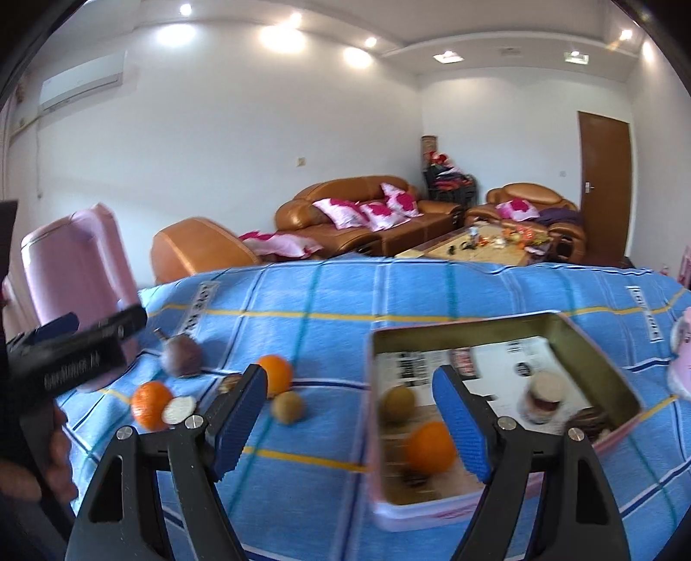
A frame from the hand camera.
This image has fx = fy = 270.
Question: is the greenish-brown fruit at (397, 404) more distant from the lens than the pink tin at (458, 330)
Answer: no

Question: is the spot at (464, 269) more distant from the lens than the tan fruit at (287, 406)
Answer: yes

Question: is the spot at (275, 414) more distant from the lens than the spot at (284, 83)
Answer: no

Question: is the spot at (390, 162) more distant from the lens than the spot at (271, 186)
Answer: yes

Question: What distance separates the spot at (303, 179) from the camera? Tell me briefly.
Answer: Roughly 248.9 cm from the viewpoint.

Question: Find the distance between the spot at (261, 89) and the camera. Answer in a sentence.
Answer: I'd estimate 184.4 cm.

